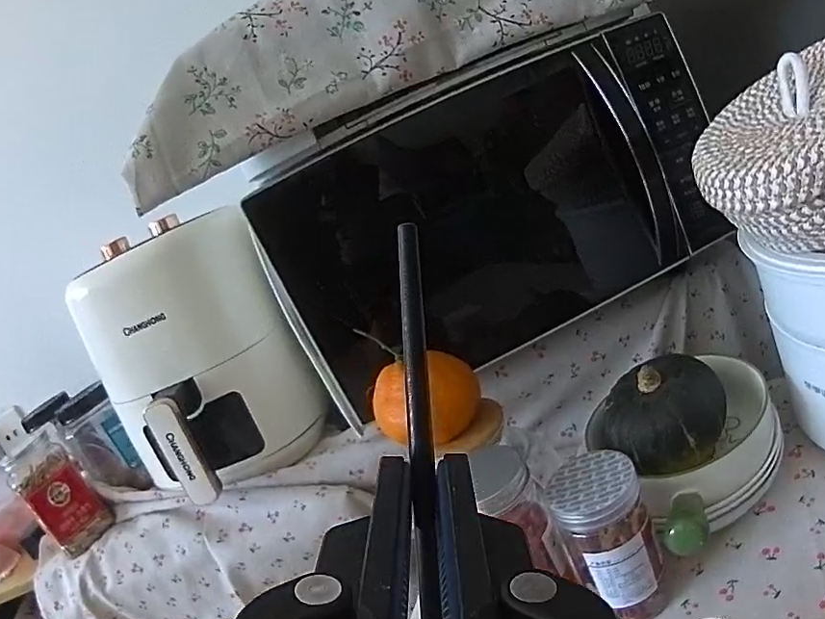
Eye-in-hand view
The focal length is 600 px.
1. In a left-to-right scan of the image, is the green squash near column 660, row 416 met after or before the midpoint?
after
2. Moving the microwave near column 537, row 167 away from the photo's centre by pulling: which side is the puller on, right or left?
right
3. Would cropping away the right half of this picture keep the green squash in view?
no
